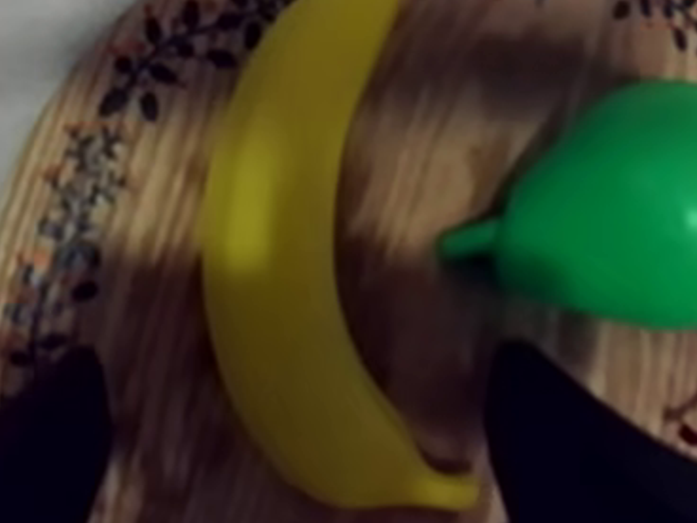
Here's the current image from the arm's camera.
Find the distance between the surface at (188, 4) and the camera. The camera sees the surface at (188, 4) at a depth of 0.181 metres.
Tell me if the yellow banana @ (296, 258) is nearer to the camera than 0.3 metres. Yes.
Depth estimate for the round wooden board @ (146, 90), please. The round wooden board @ (146, 90) is at a depth of 0.181 metres.
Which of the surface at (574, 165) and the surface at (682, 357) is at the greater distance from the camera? Of the two, the surface at (574, 165) and the surface at (682, 357), the farther is the surface at (682, 357).
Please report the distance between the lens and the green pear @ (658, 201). From the viewpoint of this photo, the green pear @ (658, 201) is 0.157 metres away.
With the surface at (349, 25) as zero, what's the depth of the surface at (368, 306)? Taking the surface at (349, 25) as the reference, the surface at (368, 306) is farther away by 0.033 metres.
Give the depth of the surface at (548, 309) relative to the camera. The distance between the lens and the surface at (548, 309) is 0.210 metres.
